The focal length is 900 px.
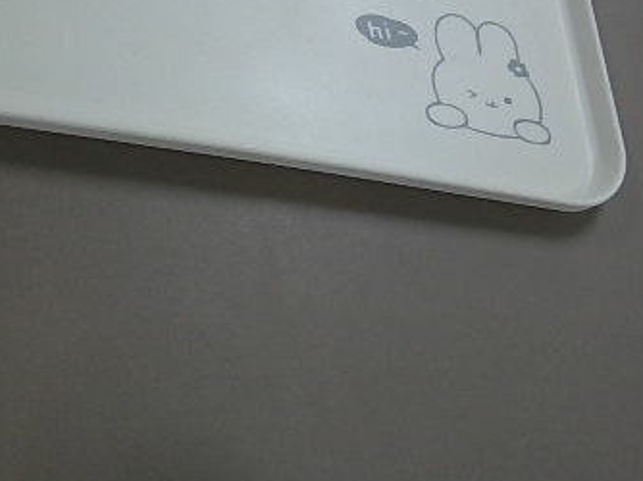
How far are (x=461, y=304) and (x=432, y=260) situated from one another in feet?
0.06

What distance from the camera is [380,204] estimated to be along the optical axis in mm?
321

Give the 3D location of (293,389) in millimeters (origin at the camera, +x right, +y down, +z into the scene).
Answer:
(-9, 50, 303)

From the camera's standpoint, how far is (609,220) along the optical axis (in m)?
0.34

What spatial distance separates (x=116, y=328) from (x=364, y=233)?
3.55 inches

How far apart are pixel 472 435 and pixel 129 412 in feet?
0.37

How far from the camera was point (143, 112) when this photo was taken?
0.33 m

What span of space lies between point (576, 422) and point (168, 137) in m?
0.17

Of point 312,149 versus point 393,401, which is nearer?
point 393,401

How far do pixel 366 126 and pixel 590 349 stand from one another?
113mm

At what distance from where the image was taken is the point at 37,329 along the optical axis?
309 mm

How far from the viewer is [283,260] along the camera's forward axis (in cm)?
31.4

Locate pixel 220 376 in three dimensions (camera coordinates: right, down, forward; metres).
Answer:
(-0.034, 0.045, 0.305)

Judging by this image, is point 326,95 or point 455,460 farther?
point 326,95

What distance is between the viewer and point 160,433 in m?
0.30

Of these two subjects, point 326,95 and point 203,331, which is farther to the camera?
point 326,95

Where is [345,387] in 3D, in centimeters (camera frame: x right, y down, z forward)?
(0.8, 5.0, 30.4)

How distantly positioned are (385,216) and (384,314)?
1.40 inches

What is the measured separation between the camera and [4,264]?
314mm

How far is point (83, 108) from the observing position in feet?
1.07

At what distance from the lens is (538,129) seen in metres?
0.34
